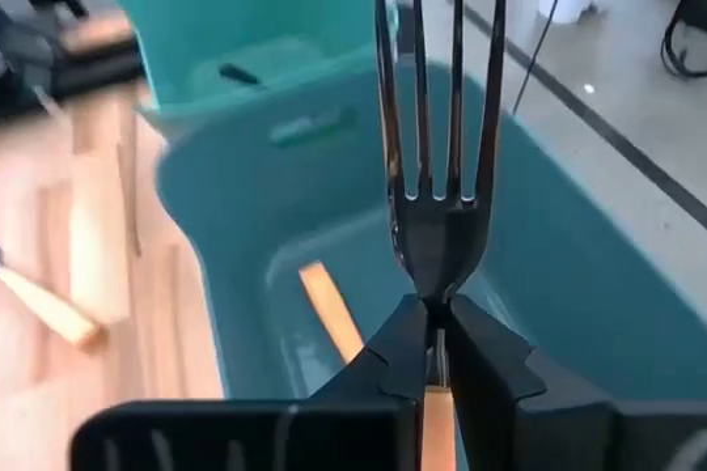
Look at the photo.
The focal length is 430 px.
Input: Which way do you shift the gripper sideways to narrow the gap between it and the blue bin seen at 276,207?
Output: Left.
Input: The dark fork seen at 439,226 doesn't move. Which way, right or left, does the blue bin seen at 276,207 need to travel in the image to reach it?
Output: Right.
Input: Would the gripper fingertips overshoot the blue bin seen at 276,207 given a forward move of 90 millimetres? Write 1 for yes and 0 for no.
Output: 0
